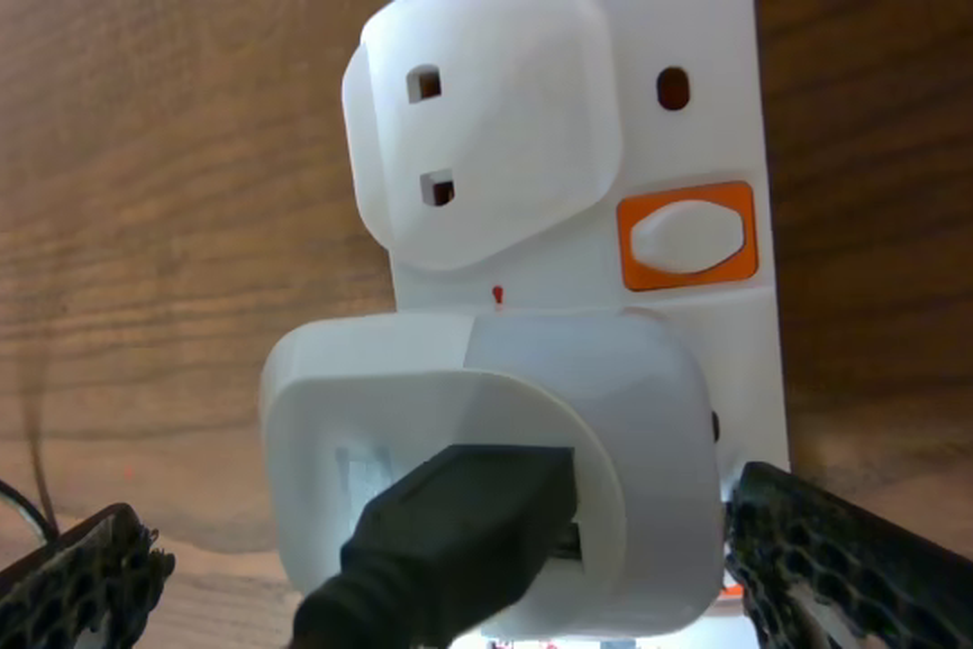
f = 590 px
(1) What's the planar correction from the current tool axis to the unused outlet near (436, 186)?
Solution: 3 millimetres to the right, then 49 millimetres up.
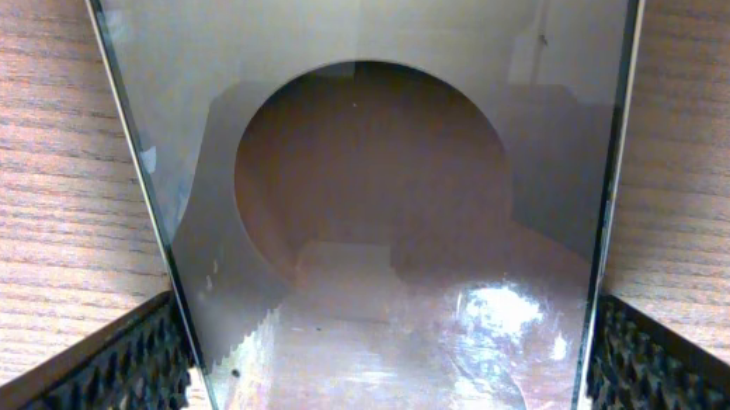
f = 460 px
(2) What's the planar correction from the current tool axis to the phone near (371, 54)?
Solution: 3 millimetres to the left, then 57 millimetres up.
